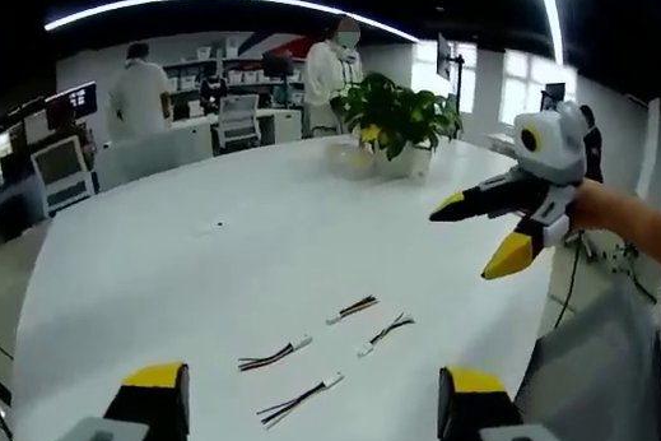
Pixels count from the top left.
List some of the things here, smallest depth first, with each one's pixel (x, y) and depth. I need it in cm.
1. short wire cable connector: [269, 417], 22.3 cm
2. short wire cable connector: [246, 363], 27.6 cm
3. green potted plant: [403, 126], 69.3 cm
4. computer monitor: [443, 50], 152.5 cm
5. white office chair: [237, 122], 285.6 cm
6. computer monitor: [279, 65], 375.8 cm

